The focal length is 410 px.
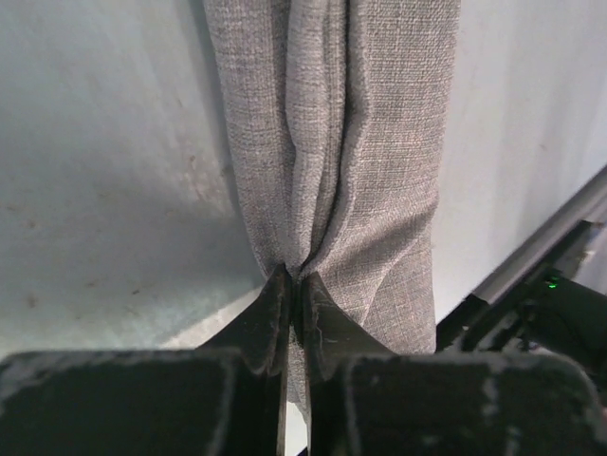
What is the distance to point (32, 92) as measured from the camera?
0.085 meters

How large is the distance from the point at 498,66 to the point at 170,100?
0.164 m

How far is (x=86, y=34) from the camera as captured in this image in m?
0.088

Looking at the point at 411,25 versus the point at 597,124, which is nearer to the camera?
the point at 411,25

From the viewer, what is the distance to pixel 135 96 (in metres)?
0.099

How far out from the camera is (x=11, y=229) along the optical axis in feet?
0.303

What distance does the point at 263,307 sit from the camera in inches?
4.05

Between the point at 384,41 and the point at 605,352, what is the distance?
30.0cm

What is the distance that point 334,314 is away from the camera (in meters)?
0.098

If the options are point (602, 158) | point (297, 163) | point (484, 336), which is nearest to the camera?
point (297, 163)

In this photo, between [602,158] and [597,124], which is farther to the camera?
[602,158]

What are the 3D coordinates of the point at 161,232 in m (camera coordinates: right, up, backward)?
(-0.041, -0.001, -0.117)

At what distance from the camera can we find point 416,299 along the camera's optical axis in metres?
0.186

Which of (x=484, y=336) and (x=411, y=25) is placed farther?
(x=484, y=336)

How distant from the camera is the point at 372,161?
0.466ft

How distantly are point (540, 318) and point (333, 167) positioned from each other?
289 millimetres

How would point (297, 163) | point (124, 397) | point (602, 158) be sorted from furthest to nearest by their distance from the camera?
point (602, 158) → point (297, 163) → point (124, 397)

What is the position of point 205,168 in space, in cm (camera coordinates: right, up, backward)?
(-2.8, 1.7, -11.8)

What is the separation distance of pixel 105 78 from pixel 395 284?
13.3cm

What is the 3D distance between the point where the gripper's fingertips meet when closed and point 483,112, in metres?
0.131

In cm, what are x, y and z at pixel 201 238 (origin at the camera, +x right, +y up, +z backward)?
(-3.2, -0.3, -12.6)

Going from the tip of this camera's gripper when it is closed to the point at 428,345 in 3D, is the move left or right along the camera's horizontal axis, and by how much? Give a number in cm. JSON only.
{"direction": "right", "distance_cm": 6.2}

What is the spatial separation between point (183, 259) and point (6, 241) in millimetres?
45

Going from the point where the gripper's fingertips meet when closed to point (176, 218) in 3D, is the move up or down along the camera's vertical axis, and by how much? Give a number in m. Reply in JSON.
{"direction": "up", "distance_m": 0.021}

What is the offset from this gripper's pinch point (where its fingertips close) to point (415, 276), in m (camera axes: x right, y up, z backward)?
(0.052, -0.004, -0.033)

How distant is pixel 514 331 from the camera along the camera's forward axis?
33.8cm
